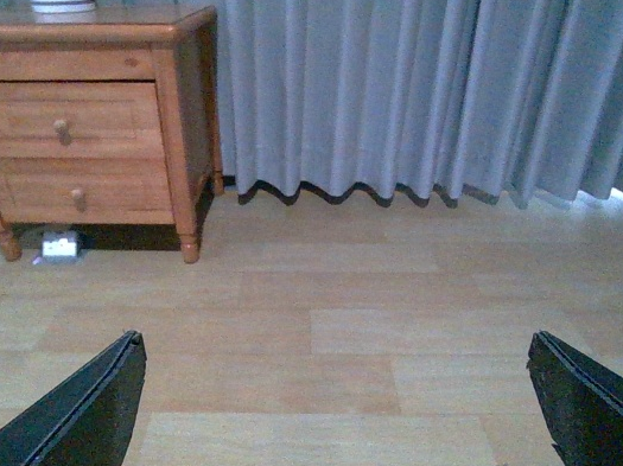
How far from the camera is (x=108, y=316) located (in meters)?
0.881

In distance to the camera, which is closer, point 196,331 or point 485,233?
point 196,331

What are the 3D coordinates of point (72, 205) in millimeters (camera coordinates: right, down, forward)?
(-468, -53, 909)

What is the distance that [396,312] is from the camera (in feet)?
3.119

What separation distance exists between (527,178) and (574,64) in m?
0.242

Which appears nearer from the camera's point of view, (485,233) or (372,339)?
(372,339)

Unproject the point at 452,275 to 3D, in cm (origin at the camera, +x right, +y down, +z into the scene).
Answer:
(31.6, 9.6, 106.7)

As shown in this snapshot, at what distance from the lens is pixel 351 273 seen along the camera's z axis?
1060 mm

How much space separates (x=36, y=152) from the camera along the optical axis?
2.817 ft

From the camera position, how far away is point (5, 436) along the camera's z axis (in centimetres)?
6.7

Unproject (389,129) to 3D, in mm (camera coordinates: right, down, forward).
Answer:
(166, -220, 1019)

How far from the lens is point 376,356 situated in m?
0.842

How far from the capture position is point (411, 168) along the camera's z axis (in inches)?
41.10

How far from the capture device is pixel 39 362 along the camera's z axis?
0.779 m

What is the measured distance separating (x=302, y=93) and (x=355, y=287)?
0.430 m

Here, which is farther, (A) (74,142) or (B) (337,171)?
(B) (337,171)

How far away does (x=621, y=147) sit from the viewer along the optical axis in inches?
38.59

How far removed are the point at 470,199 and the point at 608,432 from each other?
124.5cm

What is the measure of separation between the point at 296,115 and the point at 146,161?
0.333 m

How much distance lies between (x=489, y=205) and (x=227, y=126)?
0.667 metres

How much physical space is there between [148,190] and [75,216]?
0.531 feet
